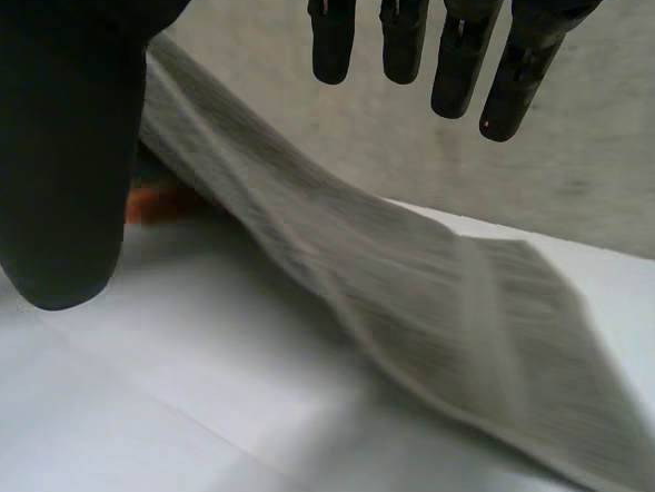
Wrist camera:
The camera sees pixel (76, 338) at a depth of 26.1 cm.
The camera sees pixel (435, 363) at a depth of 27.9 cm.
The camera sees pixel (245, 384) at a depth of 23.9 cm.
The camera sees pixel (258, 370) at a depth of 25.3 cm.
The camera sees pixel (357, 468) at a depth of 19.6 cm.
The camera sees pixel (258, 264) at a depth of 38.8 cm.
